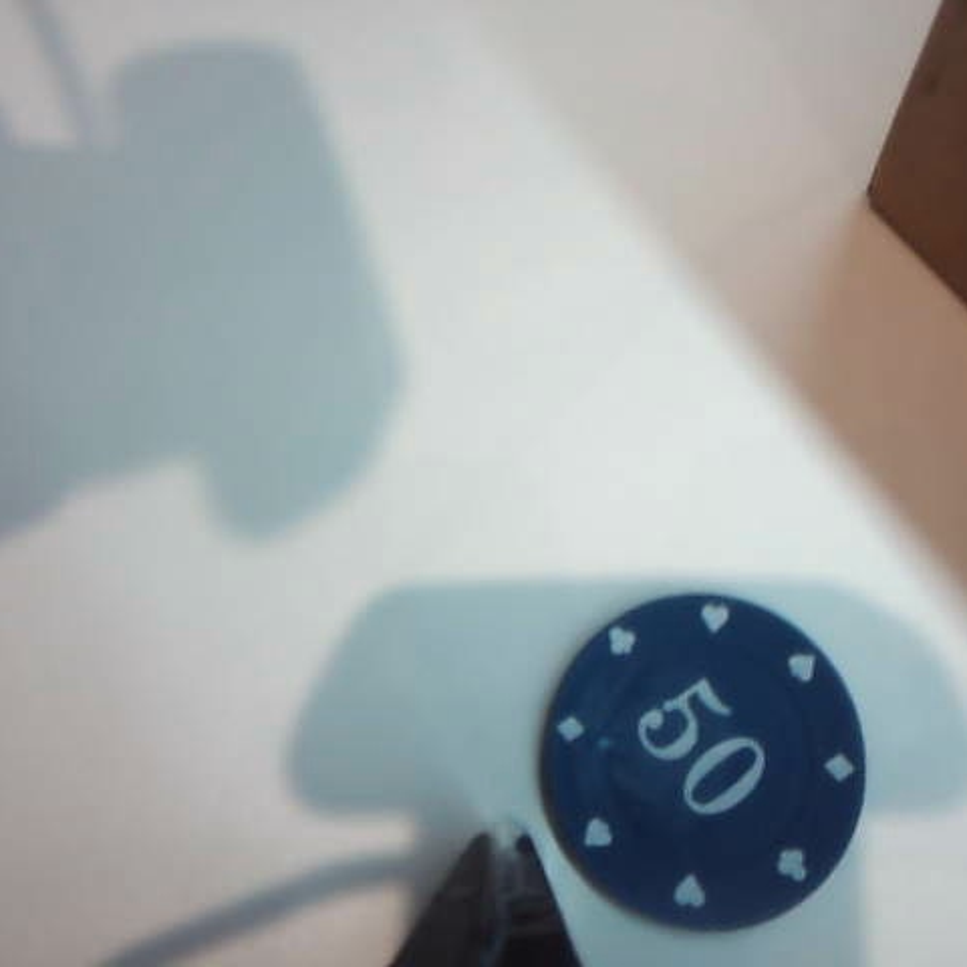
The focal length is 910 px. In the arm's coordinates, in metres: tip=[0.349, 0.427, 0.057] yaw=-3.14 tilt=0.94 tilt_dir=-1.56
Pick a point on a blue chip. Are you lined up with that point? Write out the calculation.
Blue chip: at (704, 740)
Going straight down, the gripper lands at: (515, 840)
Error right in the image ≈ 0.022 m
Error up in the image ≈ 0.011 m
Image right, in the arm's axes = (cos(yaw), sin(yaw)) = (cos(-3.14), sin(-3.14)) = (-1.000, -0.002)
Image up, in the arm's axes = (-sin(yaw), cos(yaw)) = (0.002, -1.000)
Move = error right × image right + error up × image up = 0.022 × (-1.000, -0.002) + 0.011 × (0.002, -1.000) = (-0.022, -0.011) m
Target = tip + move = (0.349, 0.427) + (-0.022, -0.011) = (0.327, 0.416) m
Length of the move = √((-0.022)² + (-0.011)²) = 0.025 m
Lined up (within 0.02 m)? 0.025 ≥ 0.02, so no
